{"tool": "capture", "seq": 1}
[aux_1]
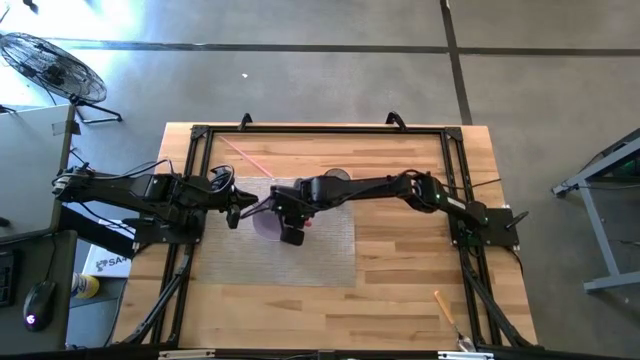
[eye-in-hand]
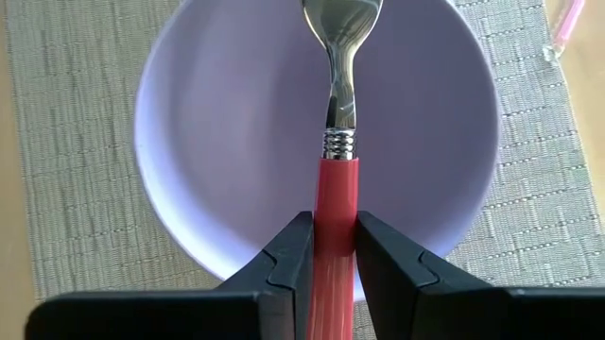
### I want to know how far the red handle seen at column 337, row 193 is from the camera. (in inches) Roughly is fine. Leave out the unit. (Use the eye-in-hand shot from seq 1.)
4

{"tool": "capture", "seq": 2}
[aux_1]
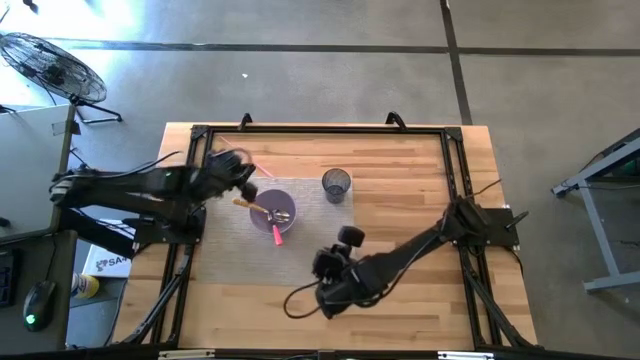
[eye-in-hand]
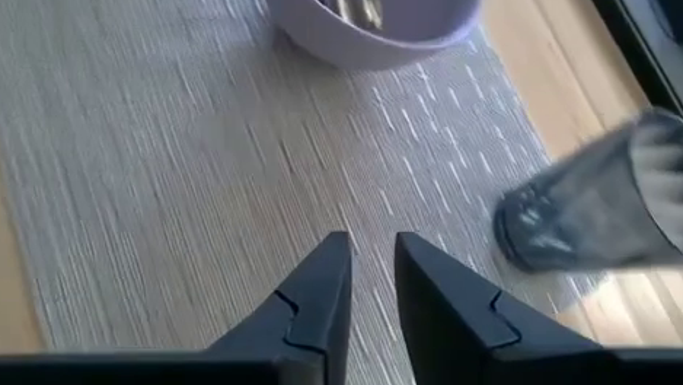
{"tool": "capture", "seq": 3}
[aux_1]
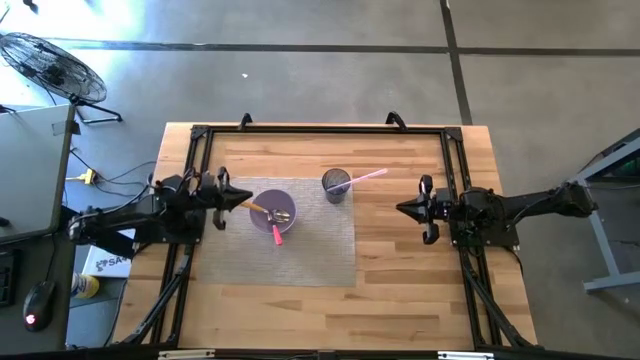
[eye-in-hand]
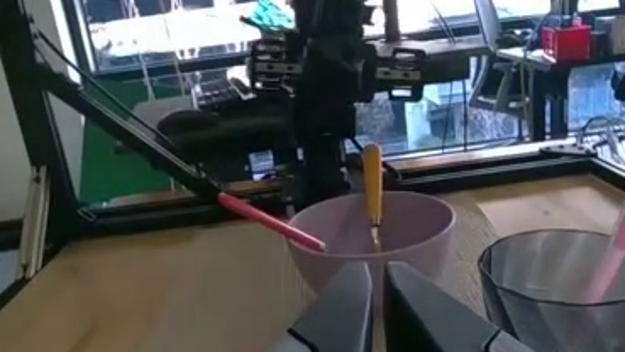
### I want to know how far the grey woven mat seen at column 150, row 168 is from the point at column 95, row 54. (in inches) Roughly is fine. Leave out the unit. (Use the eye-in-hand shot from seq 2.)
3

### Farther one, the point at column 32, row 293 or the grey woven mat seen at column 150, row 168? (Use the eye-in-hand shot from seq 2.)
grey woven mat seen at column 150, row 168

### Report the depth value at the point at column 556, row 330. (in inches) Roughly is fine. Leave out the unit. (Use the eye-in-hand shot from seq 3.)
10

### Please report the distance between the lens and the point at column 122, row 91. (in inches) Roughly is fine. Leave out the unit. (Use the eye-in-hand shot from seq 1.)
8

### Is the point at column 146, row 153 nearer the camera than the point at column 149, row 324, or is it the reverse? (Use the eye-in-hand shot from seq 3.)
point at column 149, row 324

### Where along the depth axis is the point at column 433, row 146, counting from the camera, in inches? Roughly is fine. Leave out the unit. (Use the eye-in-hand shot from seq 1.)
6

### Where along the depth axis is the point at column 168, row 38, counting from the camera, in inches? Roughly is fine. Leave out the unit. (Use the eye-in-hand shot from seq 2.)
11

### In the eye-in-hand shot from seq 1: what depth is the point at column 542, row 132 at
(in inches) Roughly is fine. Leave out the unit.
8

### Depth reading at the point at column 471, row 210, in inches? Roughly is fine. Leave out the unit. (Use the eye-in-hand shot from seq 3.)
27

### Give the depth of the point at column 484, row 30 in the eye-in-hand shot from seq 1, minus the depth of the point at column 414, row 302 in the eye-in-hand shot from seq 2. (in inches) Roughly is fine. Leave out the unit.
5

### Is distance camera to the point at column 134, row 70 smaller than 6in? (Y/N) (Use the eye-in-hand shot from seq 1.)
N.

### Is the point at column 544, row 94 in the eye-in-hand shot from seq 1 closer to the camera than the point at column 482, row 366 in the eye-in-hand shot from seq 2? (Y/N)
N.

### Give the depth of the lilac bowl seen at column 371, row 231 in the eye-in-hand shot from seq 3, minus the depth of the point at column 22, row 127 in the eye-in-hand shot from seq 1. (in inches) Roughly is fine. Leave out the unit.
13

